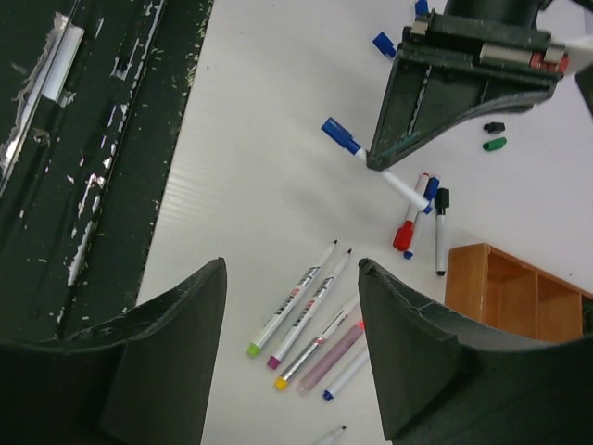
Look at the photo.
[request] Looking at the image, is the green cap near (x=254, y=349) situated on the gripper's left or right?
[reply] Left.
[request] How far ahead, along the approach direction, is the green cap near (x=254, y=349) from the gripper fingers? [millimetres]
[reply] Approx. 24 mm.
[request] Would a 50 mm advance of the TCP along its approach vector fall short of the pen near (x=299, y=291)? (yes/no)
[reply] Yes.
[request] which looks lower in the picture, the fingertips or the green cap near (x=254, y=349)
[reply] The green cap near (x=254, y=349).
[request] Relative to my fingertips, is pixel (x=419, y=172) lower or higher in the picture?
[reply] Higher.
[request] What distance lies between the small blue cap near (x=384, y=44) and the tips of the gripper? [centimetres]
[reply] Approx. 39.0 cm.
